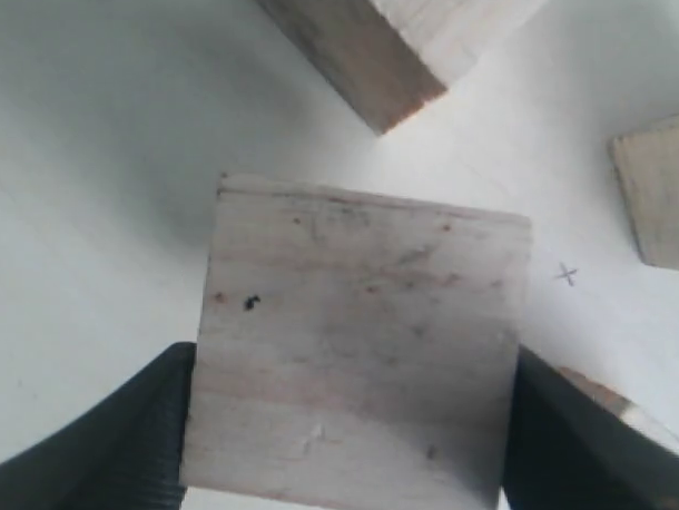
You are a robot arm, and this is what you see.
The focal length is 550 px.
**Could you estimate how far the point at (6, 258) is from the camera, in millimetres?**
185

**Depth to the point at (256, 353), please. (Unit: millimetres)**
103

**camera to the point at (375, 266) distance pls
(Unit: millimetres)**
102

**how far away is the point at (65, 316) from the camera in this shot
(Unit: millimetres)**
189

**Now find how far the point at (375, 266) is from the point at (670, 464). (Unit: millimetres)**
53

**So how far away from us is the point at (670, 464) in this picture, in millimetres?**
75

